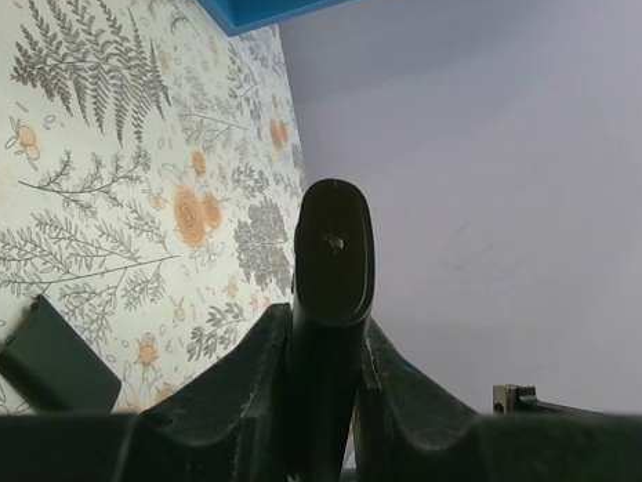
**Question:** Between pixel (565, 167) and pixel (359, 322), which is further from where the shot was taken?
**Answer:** pixel (565, 167)

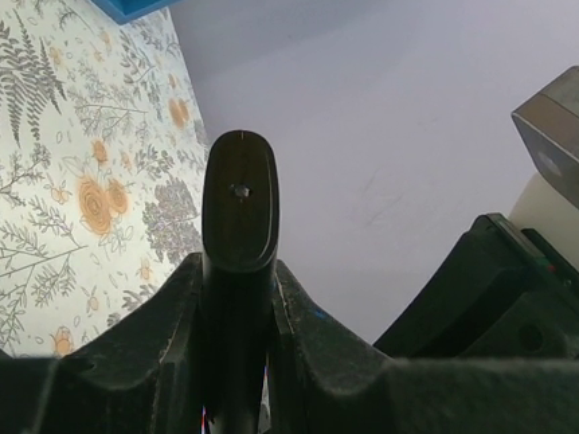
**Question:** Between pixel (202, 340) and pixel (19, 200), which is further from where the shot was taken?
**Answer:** pixel (19, 200)

